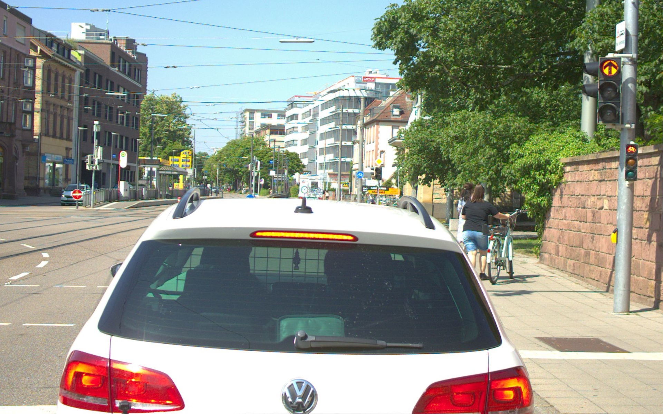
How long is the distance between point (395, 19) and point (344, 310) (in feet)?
80.3

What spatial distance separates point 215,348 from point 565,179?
18059 mm

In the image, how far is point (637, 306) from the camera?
14533mm

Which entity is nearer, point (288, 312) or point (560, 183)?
point (288, 312)

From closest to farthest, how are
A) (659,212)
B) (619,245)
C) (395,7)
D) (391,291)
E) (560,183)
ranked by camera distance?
(391,291)
(659,212)
(619,245)
(560,183)
(395,7)

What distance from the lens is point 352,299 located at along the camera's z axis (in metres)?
3.64

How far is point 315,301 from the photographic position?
3851 mm

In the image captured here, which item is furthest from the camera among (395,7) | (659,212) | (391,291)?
(395,7)

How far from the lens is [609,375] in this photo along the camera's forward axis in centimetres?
953

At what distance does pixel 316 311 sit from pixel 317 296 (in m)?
0.06

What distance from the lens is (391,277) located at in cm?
381

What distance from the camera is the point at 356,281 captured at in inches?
147

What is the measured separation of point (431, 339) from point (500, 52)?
26.3 m

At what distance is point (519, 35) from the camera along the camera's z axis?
25.8m

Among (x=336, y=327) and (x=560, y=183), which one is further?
(x=560, y=183)

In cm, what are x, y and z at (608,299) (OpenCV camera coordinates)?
(397, 137, 1680)

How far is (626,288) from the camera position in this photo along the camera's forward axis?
1737 centimetres

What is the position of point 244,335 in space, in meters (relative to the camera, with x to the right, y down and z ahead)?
(-0.27, 0.42, 3.78)

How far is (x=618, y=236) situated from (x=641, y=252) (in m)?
1.25

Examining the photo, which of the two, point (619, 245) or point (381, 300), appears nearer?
point (381, 300)

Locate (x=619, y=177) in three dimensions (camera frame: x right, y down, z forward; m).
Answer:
(4.39, -0.37, 17.91)

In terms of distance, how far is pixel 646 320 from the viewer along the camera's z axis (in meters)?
14.0

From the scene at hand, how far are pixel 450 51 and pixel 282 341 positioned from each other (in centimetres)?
2224
